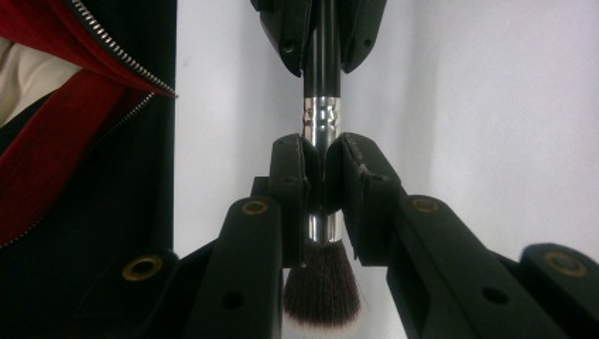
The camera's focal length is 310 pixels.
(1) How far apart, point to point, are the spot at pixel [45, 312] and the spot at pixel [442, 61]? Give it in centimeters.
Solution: 25.5 cm
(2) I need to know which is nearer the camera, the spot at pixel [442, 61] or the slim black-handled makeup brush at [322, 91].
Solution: the slim black-handled makeup brush at [322, 91]
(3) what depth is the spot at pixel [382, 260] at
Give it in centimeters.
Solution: 7.7 cm
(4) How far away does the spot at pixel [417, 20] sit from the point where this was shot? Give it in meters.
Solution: 0.146 m
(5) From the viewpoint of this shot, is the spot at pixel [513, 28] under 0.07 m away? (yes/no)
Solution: no
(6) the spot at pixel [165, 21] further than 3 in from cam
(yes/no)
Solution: yes
